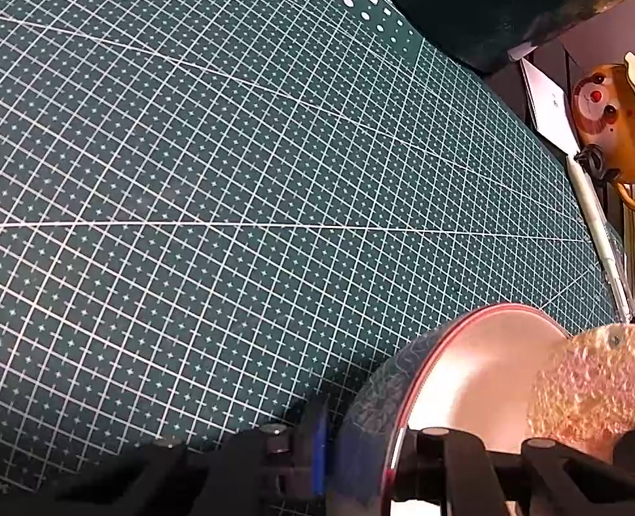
| the surface at (x=177, y=291)–the surface at (x=202, y=158) distance | 4.8 centimetres |
| the surface at (x=81, y=47) camera distance | 14.5 centimetres |
| true distance the surface at (x=155, y=183) to the surface at (x=599, y=418) | 16.3 centimetres |
| distance from the surface at (x=415, y=316) to the surface at (x=569, y=299) | 14.5 centimetres |
